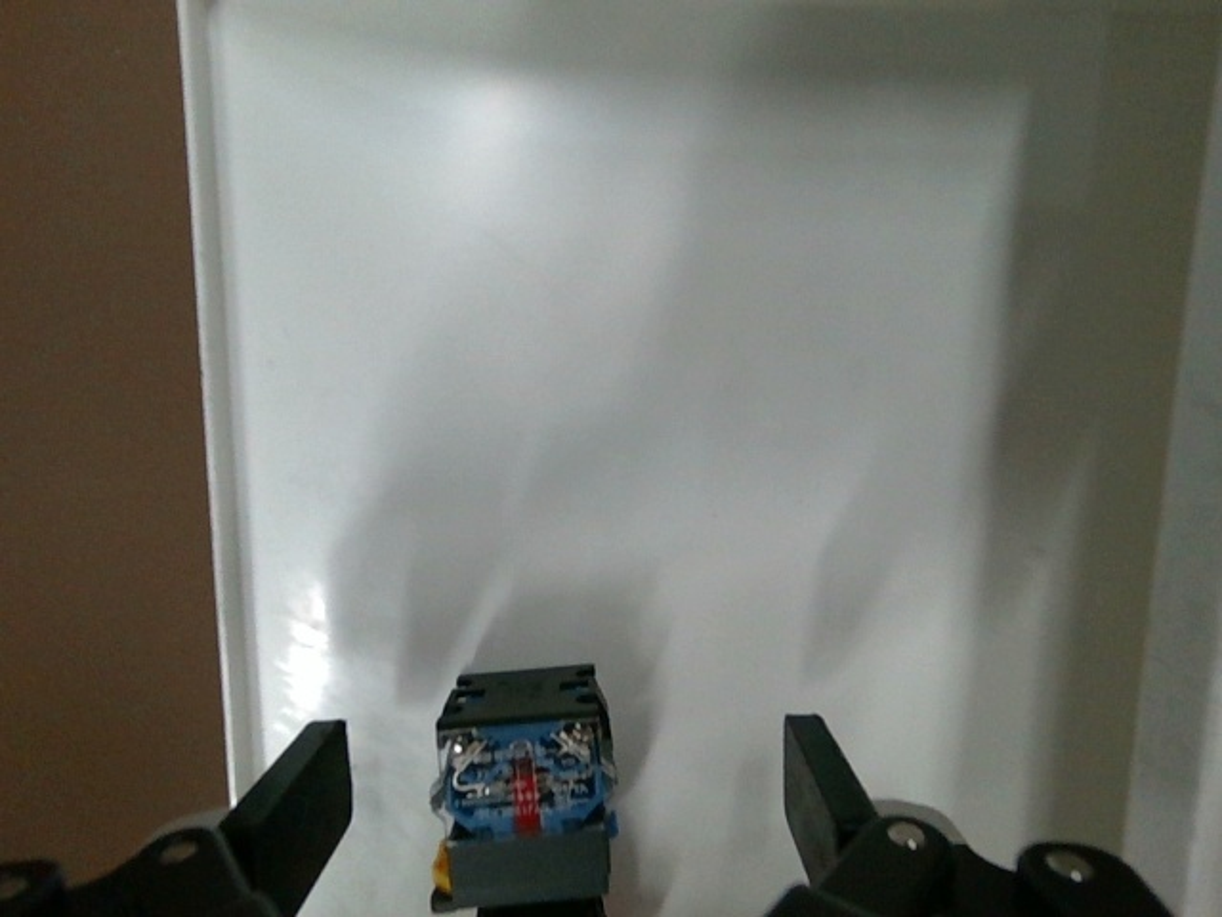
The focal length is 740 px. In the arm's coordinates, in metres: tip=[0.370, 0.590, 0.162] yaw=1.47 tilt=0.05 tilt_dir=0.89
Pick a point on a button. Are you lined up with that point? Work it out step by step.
Button: at (526, 780)
Spot straight below the gripper: (566, 730)
Gap right in the image ~ -0.008 m
Gap up in the image ~ -0.002 m
Image right, in the arm's axes = (cos(yaw), sin(yaw)) = (cos(1.47), sin(1.47)) = (0.101, 0.995)
Image up, in the arm's axes = (-sin(yaw), cos(yaw)) = (-0.995, 0.101)
Move = gap right * image right + gap up * image up = -0.008 * (0.101, 0.995) + (-0.002) * (-0.995, 0.101) = (0.001, -0.008) m
Goal = tip + move = (0.370, 0.590) + (0.001, -0.008) = (0.371, 0.582) m
Length of the move = sqrt(0.001**2 + (-0.008)**2) = 0.008 m
Lined up (within 0.02 m)? 0.008 < 0.02, so yes
